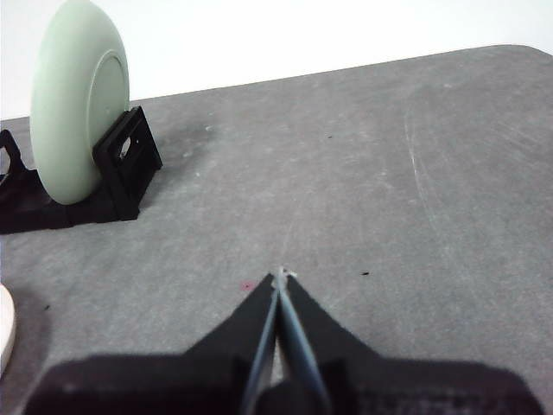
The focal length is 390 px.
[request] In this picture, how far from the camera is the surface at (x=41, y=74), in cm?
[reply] around 29.3cm
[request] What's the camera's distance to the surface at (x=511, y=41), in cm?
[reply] around 69.0cm
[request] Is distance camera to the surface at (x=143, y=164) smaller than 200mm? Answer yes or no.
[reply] no
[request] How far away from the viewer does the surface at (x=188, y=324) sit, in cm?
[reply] around 27.1cm
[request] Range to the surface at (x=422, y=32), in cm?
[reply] around 68.2cm
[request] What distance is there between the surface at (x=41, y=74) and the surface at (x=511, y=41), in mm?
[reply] around 732mm
